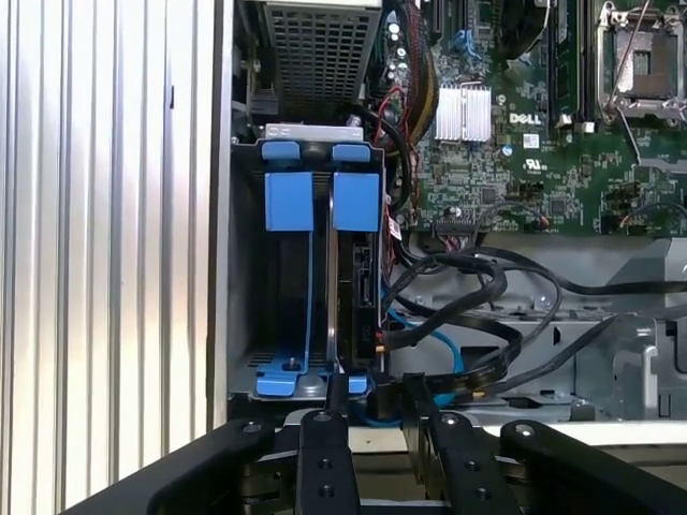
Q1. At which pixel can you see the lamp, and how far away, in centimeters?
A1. I can't tell, because I don't see any lamp.

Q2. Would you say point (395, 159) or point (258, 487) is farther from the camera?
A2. Point (395, 159)

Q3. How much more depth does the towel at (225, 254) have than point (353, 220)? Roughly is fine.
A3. The camera can't see the towel from here.

